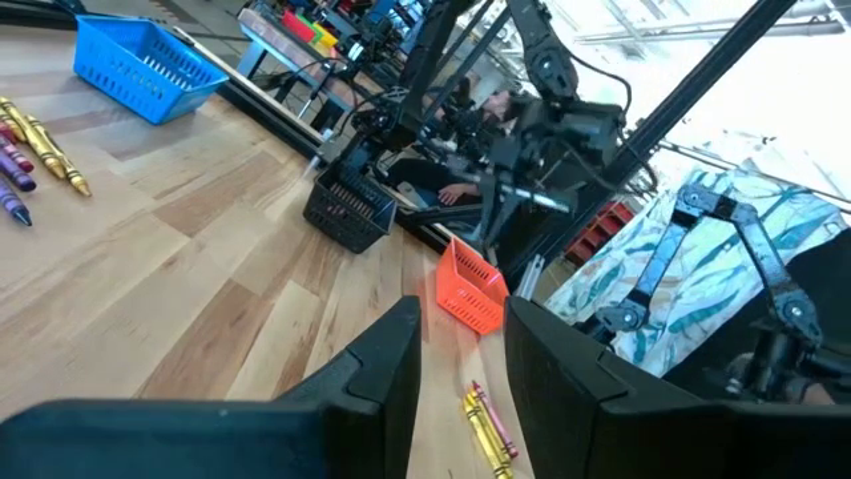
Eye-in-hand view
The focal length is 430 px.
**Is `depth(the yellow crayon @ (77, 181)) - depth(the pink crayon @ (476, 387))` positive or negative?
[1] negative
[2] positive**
[1]

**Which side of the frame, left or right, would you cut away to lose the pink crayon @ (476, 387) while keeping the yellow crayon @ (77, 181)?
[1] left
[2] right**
[2]

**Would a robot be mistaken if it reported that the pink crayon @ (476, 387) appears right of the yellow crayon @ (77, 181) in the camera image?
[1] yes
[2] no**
[2]

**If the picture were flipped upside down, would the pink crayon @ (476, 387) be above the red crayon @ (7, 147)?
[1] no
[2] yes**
[2]

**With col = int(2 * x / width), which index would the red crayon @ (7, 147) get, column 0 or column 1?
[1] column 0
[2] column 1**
[1]

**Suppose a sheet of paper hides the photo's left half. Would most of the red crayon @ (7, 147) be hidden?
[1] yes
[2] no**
[1]

